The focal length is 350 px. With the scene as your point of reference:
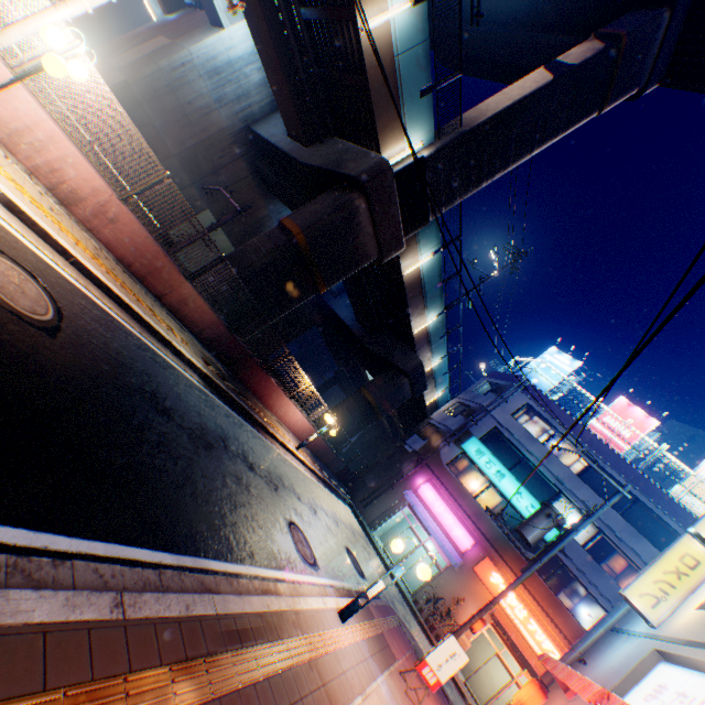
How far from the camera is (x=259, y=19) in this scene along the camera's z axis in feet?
40.2

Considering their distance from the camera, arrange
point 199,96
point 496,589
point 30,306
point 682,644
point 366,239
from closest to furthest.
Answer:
1. point 30,306
2. point 682,644
3. point 366,239
4. point 199,96
5. point 496,589

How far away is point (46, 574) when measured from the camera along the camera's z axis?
2740 millimetres

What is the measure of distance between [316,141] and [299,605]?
1640 centimetres

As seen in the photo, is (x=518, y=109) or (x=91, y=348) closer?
(x=91, y=348)

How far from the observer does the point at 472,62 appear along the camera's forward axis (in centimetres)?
2453

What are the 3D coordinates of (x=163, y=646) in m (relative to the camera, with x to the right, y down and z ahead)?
(-1.64, 2.54, 3.05)

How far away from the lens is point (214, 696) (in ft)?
10.5

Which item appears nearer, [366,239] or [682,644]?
[682,644]

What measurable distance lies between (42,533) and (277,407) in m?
13.2

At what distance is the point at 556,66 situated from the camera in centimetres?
1535

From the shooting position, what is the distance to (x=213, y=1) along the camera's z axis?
14.9 m

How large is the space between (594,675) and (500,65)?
30.5 metres

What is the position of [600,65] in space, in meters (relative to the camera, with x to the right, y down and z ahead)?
(11.03, -12.75, 15.66)

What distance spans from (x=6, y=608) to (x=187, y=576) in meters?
2.34

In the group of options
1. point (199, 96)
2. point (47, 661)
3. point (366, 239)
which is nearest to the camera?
point (47, 661)

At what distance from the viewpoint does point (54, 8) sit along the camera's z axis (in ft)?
18.2

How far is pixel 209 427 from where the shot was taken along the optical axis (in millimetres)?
8172

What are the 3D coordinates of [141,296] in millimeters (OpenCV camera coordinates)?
(-5306, -1399, 8867)

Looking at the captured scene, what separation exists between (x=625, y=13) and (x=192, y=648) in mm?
27341

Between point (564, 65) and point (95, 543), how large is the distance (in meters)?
21.9

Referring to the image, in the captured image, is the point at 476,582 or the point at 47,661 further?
the point at 476,582

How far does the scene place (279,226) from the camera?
44.7ft
